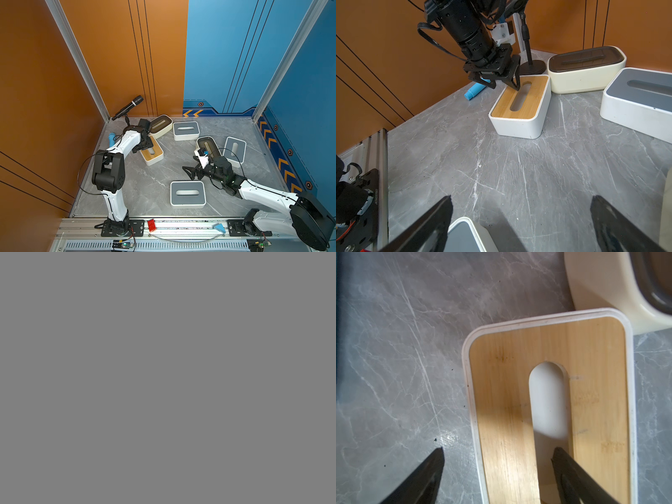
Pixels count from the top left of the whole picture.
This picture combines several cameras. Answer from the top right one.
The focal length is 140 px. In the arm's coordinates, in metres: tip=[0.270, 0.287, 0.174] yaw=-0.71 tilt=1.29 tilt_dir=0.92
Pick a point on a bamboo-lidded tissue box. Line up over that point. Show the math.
Bamboo-lidded tissue box: pixel (521, 102)
Spot straight below the gripper: (548, 248)
Gap right in the picture ≈ -0.029 m
Gap up in the picture ≈ 0.273 m
Picture right, in the arm's axes = (cos(yaw), sin(yaw)) = (cos(-0.71), sin(-0.71)) = (0.758, -0.652)
Picture up, in the arm's axes = (-sin(yaw), cos(yaw)) = (0.652, 0.758)
Move = gap right × picture right + gap up × picture up = -0.029 × (0.758, -0.652) + 0.273 × (0.652, 0.758) = (0.156, 0.226) m
Target = tip + move = (0.270, 0.287) + (0.156, 0.226) = (0.426, 0.513) m
Length of the move = √(0.156² + 0.226²) = 0.275 m
Lined up before the move (within 0.02 m)? 0.275 ≥ 0.02, so no
